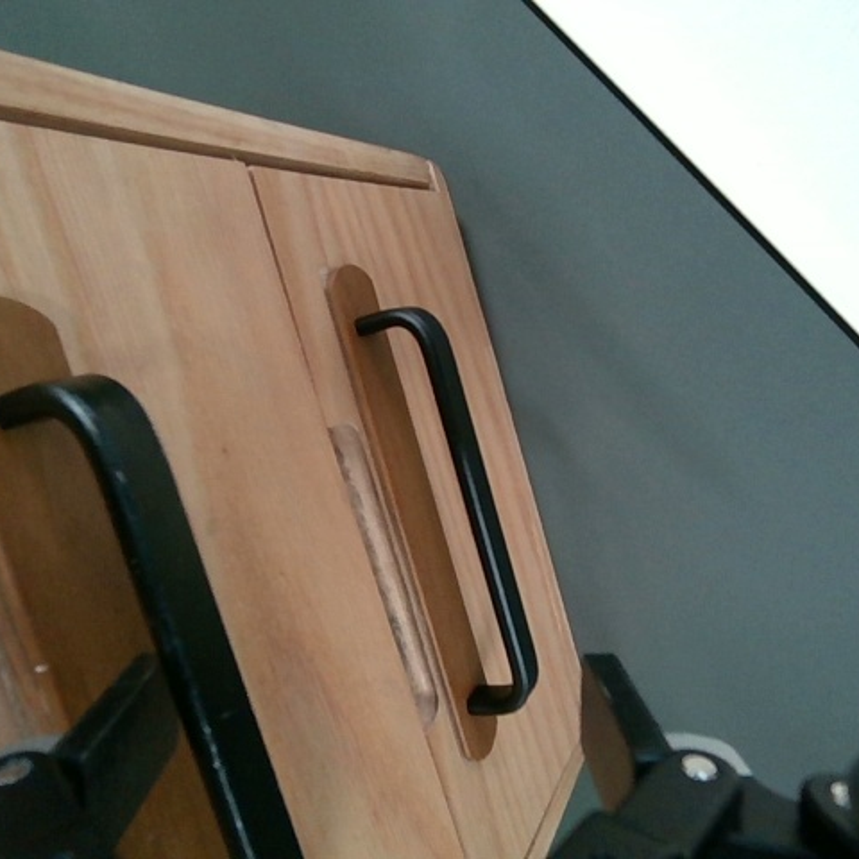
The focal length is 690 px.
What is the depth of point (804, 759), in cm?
35.5
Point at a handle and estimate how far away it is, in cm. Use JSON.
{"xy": [106, 419], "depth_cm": 13.0}
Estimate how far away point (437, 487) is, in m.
0.292
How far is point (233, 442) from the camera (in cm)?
20.0
